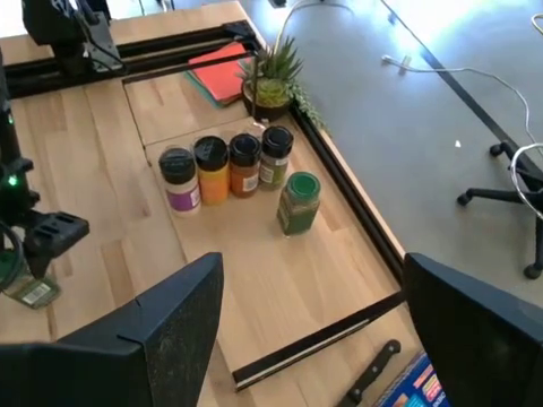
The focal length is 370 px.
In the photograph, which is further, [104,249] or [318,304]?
[104,249]

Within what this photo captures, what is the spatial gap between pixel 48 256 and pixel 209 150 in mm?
219

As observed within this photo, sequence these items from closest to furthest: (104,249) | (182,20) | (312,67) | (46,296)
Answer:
(46,296) < (104,249) < (182,20) < (312,67)

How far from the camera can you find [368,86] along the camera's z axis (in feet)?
6.608

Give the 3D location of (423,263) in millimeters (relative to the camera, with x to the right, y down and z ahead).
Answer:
(40, 16, 94)

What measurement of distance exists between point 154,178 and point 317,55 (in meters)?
1.751

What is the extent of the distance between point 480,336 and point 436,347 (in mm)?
19

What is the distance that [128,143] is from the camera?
2.202ft

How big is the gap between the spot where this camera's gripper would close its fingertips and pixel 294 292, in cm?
41.7

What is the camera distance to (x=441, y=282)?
84mm

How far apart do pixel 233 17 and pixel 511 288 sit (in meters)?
1.448

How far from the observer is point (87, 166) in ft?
2.088

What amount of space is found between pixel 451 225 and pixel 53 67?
5.024 feet

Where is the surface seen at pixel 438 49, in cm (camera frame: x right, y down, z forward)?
(104.8, -96.9, 226.0)

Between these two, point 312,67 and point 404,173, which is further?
point 312,67

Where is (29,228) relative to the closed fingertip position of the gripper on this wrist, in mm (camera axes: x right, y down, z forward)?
(-259, 7, 268)

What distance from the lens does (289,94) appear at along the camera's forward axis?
0.682m

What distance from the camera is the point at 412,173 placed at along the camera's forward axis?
171.2 cm

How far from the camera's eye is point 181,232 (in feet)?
1.778

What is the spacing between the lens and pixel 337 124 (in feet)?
6.023

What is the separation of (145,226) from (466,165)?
5.461 feet

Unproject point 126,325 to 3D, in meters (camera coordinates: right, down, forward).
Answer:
(-0.025, 0.021, 0.064)

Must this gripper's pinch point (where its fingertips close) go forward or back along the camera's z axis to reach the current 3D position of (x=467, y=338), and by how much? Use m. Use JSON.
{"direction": "back", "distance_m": 0.035}

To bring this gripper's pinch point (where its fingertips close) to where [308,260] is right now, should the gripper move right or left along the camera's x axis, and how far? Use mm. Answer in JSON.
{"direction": "right", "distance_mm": 41}

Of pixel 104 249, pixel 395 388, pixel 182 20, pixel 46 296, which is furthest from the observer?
pixel 182 20

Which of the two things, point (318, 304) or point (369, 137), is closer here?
point (318, 304)

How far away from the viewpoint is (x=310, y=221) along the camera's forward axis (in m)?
0.523
